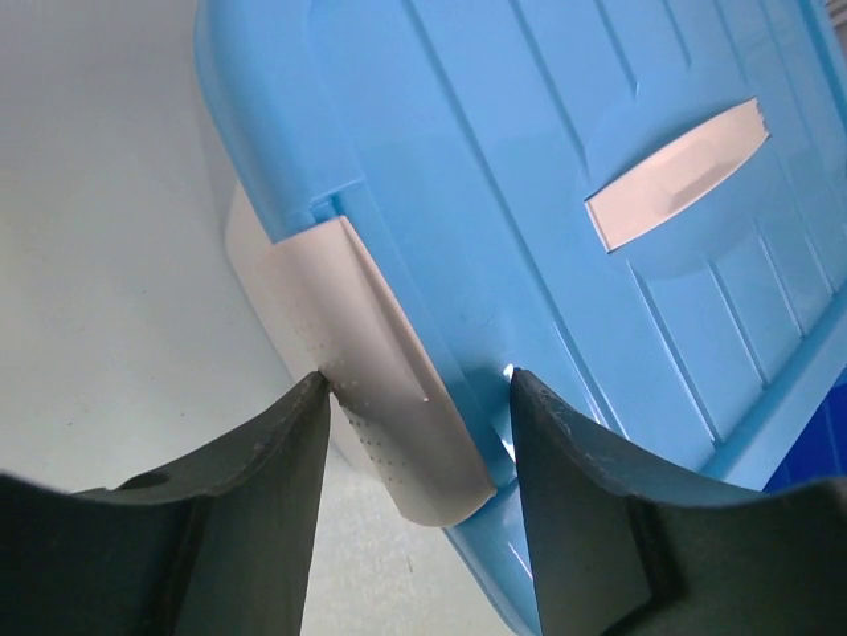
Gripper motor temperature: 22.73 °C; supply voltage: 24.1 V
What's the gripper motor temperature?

22.73 °C

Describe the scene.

A dark two-fingered gripper is positioned around a pale, textured latch on the edge of a light-blue ridged lid. The lid also has a pale piece set into its top, and a plain light-coloured surface lies to the left. A bit of darker blue shows at the right edge.

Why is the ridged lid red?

The ridged lid isn't red; it's light blue.

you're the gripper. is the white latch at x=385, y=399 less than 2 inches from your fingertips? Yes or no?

Yes.

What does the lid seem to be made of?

Smooth, glossy plastic

